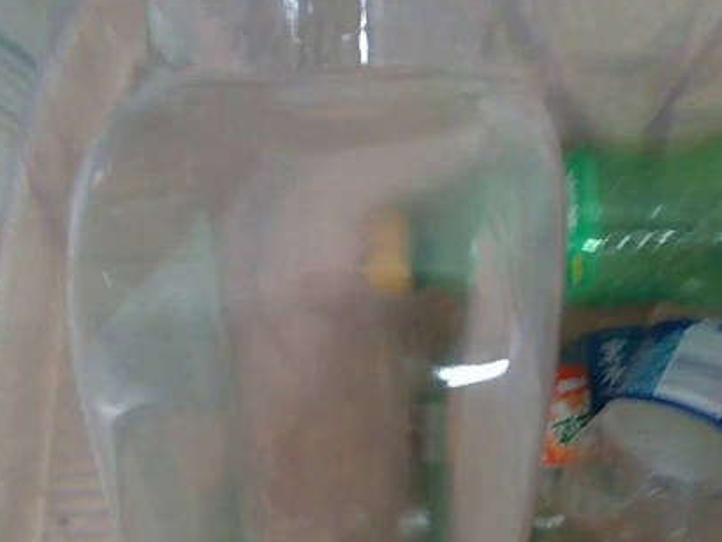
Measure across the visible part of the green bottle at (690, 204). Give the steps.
Physical span ~ 5.9 cm
Edge pixels: (690, 146), (690, 307)
Span in the image = 307 - 146 = 161 px
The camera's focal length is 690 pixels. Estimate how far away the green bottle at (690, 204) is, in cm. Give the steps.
Depth = focal length * physical span / span in the image = 690 * 5.9 / 161 = 25.3 cm
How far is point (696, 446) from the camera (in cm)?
24.6
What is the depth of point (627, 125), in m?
0.279
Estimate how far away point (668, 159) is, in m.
0.245
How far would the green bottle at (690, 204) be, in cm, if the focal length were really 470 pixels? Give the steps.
Depth = focal length * physical span / span in the image = 470 * 5.9 / 161 = 17.2 cm
